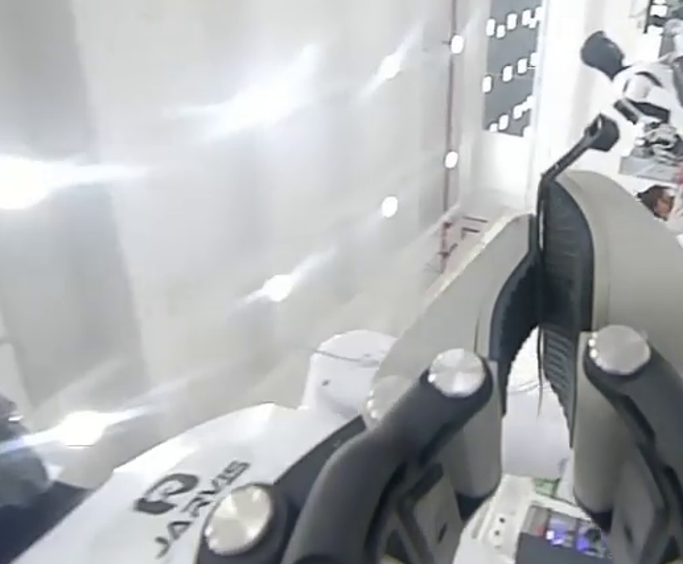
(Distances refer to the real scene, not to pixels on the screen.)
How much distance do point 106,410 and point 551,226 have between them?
5259 mm

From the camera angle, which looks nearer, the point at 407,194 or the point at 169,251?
the point at 169,251

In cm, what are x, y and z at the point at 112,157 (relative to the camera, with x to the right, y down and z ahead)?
(-145.2, -88.9, 465.5)

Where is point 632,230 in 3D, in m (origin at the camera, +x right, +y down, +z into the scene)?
(0.051, -0.009, 0.095)

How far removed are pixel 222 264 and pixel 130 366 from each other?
38.21 inches

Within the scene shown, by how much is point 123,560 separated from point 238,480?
0.216 feet

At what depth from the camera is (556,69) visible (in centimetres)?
714.1

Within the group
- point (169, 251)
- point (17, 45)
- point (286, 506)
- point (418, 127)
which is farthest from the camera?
point (418, 127)

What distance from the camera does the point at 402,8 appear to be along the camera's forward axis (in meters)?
6.297

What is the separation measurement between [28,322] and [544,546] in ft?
13.291

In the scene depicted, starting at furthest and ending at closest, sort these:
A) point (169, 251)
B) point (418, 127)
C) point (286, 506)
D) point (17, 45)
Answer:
point (418, 127) > point (169, 251) > point (17, 45) > point (286, 506)

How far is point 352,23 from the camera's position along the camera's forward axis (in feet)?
19.198

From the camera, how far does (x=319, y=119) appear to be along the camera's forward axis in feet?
19.187

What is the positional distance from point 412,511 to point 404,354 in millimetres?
25

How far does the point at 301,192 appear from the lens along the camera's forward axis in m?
5.894

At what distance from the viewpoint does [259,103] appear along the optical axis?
535.5cm

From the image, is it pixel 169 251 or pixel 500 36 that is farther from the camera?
pixel 500 36

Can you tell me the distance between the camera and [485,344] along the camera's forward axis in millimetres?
95

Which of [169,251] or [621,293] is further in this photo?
[169,251]

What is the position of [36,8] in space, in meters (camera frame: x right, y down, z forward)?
(-1.728, -1.684, 4.145)

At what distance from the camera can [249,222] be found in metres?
5.534

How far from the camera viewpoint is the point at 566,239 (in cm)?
10.5

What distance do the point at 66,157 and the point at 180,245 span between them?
39.24 inches
